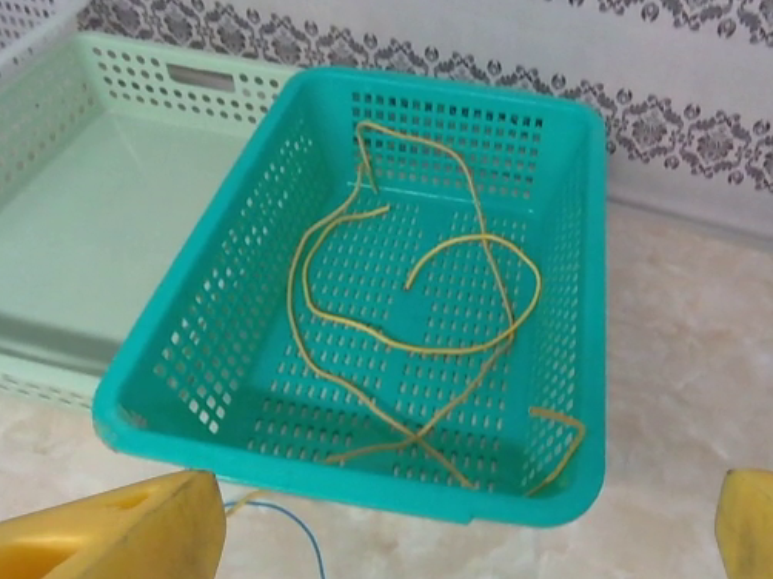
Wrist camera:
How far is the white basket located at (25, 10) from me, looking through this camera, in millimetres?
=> 596 mm.
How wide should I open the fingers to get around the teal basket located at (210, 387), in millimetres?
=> 261 mm.
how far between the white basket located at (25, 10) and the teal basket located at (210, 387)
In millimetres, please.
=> 483 mm.
